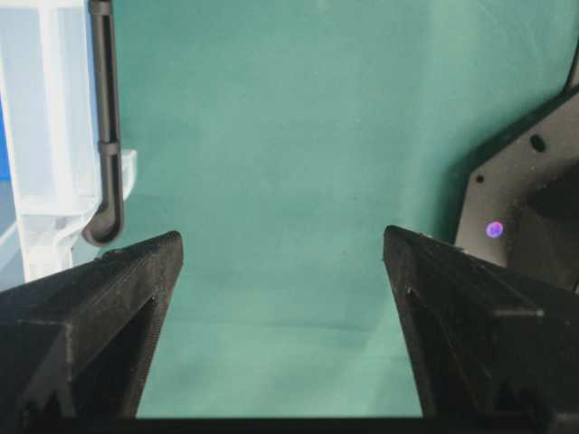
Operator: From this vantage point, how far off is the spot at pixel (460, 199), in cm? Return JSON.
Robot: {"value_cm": 39.3}
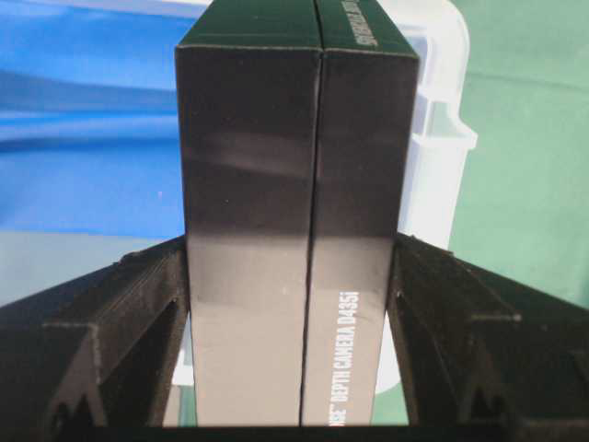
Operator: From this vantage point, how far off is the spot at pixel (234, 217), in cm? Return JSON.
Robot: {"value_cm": 13.8}
